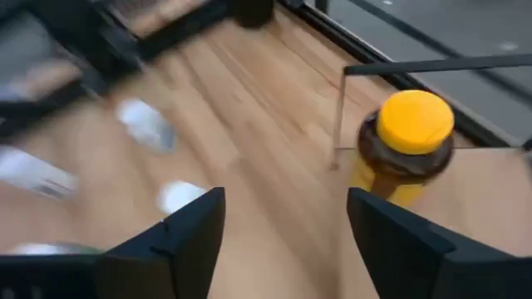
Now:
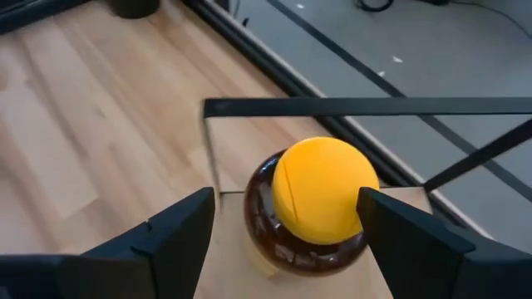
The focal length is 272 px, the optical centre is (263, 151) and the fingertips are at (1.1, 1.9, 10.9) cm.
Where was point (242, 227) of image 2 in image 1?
[355, 168]
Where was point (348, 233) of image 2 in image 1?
[435, 145]
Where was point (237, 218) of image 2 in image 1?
[349, 166]
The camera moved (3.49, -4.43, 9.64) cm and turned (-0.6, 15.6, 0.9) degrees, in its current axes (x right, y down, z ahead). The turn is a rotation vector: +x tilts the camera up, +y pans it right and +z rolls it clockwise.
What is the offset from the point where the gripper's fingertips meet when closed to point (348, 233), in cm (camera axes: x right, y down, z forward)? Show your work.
Same point in image 1: (435, 145)
Lens distortion: small
Without the rotation = (435, 145) rotated by (0.6, -15.6, -0.9) degrees = (345, 141)
Disparity in y = 141 − 233 = -92 px
Pixels from centre = 141 − 151 = -10 px
Depth = (focal length × move down − pixels from centre × move ahead) ÷ disparity = (272 × (-4.43) − (-10) × 9.64) ÷ (-92) = (-1204.96 − (-96.4)) ÷ (-92) = -1108.56 ÷ (-92) = 12.0 cm
Right of the camera = (x − centre x) × depth ÷ focal length = (348 − 263) × 12.0 ÷ 272 = 3.8 cm
Down from the camera = (y − centre y) × depth ÷ focal length = (233 − 151) × 12.0 ÷ 272 = 3.6 cm
Offset = (right, down, depth) − fingertips = (3.8, 3.6, 12.0) − (1.1, 1.9, 10.9) = (2.7, 1.7, 1.1) cm
Between the fingers? no
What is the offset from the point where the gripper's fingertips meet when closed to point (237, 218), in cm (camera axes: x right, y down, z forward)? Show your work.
Same point in image 1: (349, 166)
Lens distortion: small
Without the rotation = (349, 166) rotated by (0.6, -15.6, -0.9) degrees = (272, 162)
Disparity in y = 162 − 218 = -56 px
Pixels from centre = 162 − 151 = 11 px
Depth = (focal length × move down − pixels from centre × move ahead) ÷ disparity = (272 × (-4.43) − 11 × 9.64) ÷ (-56) = (-1204.96 − 106.04) ÷ (-56) = -1311 ÷ (-56) = 23.4 cm
Right of the camera = (x − centre x) × depth ÷ focal length = (237 − 263) × 23.4 ÷ 272 = -2.2 cm
Down from the camera = (y − centre y) × depth ÷ focal length = (218 − 151) × 23.4 ÷ 272 = 5.8 cm
Offset = (right, down, depth) − fingertips = (-2.2, 5.8, 23.4) − (1.1, 1.9, 10.9) = (-3.3, 3.9, 12.5) cm
Between the fingers? no
